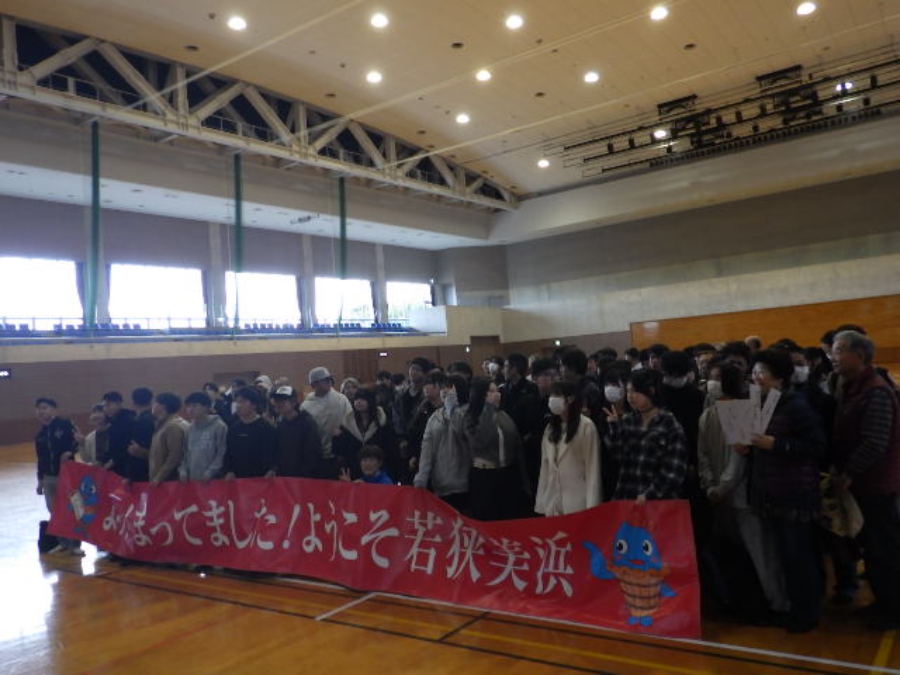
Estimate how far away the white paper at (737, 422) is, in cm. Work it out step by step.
Edge pixels: (735, 399), (735, 445)
True size ≈ 25.9 cm
Size in the image = 445 − 399 = 46 px
Focal length ≈ 730 px
Distance from the camera = focal length × true size / size in the image = 730 × 25.9 / 46 = 411.0 cm
